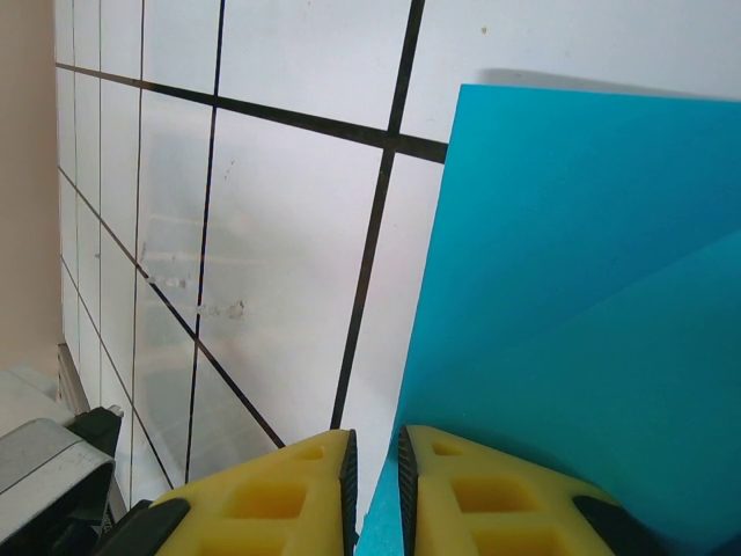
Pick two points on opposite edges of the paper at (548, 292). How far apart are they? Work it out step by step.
True span ≈ 5.7 cm
Endpoints: (548, 90), (548, 466)
Span in pixels = 466 − 90 = 376 px
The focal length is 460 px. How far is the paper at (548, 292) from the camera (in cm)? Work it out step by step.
Depth = focal length × true span / span in pixels = 460 × 5.7 / 376 = 7.0 cm
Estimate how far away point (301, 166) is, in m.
0.13
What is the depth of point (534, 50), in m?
0.07
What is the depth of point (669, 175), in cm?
5.5
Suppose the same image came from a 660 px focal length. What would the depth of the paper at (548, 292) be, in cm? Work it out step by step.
Depth = focal length × true span / span in pixels = 660 × 5.7 / 376 = 10.0 cm
